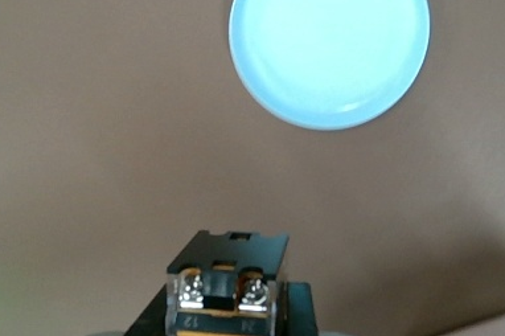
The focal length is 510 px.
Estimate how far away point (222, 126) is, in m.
0.540
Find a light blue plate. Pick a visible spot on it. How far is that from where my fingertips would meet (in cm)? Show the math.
Where the fingertips would meet: at (232, 329), depth ~ 16.4 cm
Light blue plate: at (329, 27), depth ~ 49.2 cm
Forward = object depth - fingertip depth = 49.2 - 16.4 = 32.8 cm
Right of the fingertips ~ 7.3 cm
Down from the fingertips ~ -16.6 cm
Distance = sqrt(forward**2 + right**2 + down**2) = sqrt(32.8**2 + 7.3**2 + (-16.6)**2) = 37.5 cm
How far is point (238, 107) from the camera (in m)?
0.531
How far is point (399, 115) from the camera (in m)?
0.515
